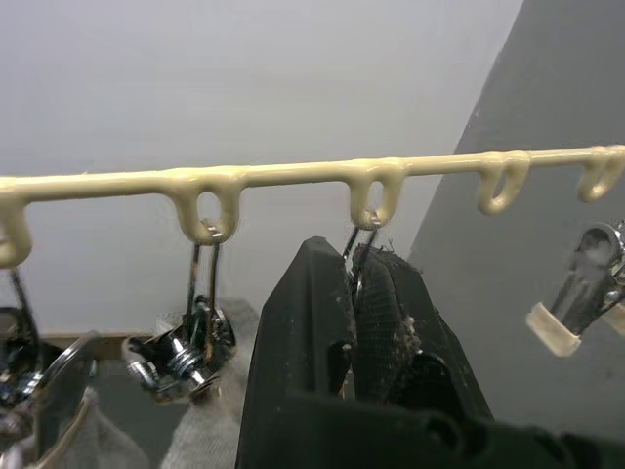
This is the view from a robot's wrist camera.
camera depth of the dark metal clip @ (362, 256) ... 92 mm.
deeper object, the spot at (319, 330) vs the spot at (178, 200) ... The spot at (178, 200).
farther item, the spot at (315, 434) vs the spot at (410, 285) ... The spot at (410, 285).
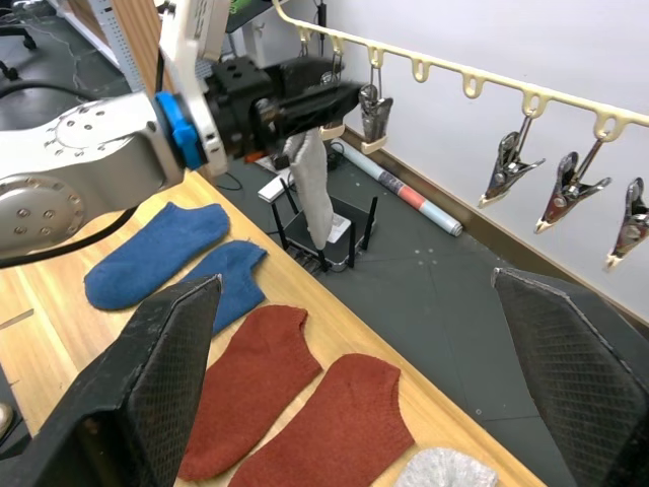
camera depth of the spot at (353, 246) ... 1144 mm.
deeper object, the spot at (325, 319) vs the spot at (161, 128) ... The spot at (325, 319).
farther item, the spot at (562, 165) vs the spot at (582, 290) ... The spot at (562, 165).
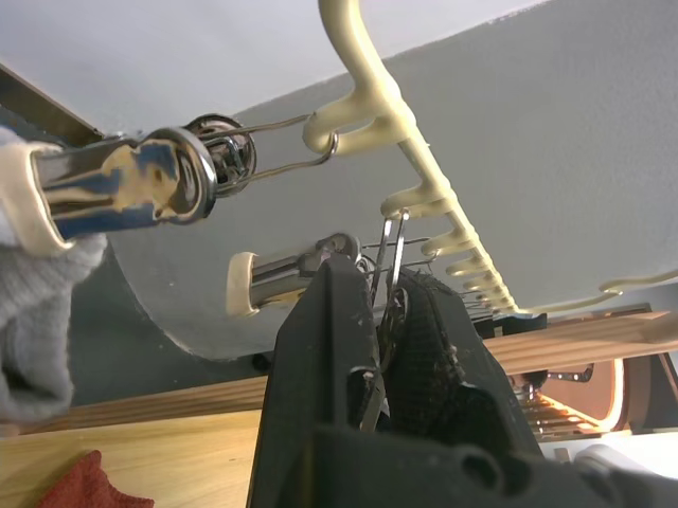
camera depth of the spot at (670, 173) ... 527 mm.
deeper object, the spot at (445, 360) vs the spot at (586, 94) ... The spot at (586, 94).
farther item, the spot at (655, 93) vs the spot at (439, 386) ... The spot at (655, 93).
